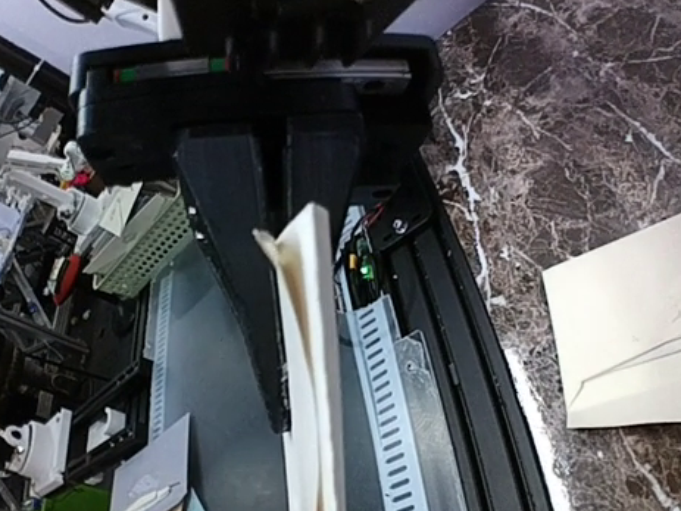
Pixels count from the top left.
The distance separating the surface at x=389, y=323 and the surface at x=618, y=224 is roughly 21.3 centimeters.
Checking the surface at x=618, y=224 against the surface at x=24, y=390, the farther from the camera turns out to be the surface at x=24, y=390.
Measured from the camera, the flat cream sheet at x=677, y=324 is 27.2 centimeters away.
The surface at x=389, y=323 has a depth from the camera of 44.4 centimeters.
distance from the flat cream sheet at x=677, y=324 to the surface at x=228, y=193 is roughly 29.1 centimeters
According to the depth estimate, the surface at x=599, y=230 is 34.5 centimeters from the camera.
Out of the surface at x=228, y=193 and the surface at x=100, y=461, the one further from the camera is the surface at x=100, y=461.
